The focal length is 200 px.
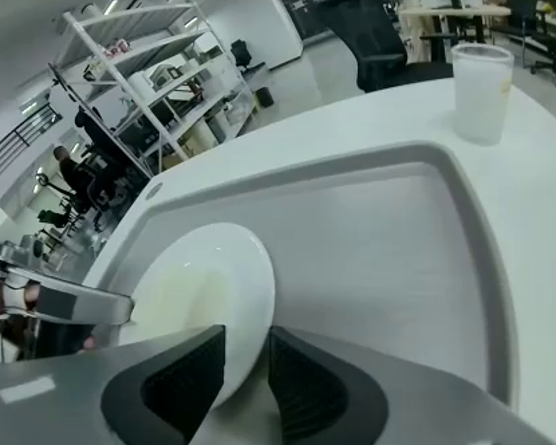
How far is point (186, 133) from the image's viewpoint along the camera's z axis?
5.071 ft

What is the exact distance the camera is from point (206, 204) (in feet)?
0.67

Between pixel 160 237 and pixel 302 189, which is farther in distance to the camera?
pixel 160 237

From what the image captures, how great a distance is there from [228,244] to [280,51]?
6.15 meters

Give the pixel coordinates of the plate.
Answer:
[219,272]

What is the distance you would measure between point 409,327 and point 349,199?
8.0cm

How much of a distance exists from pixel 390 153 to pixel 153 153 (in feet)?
6.66

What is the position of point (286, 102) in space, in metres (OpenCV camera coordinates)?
(0.141, -1.695, 2.654)

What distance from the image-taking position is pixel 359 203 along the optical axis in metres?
0.12

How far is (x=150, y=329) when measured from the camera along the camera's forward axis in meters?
0.13

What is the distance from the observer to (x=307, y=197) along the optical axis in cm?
14.3

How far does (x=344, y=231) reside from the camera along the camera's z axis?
0.11 m

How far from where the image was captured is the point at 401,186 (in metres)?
0.12

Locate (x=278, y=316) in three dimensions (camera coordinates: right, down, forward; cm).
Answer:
(0.1, 5.0, 10.0)

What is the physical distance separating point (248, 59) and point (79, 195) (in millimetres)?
4936

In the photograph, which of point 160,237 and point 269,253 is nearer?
point 269,253

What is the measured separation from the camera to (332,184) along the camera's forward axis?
0.461ft
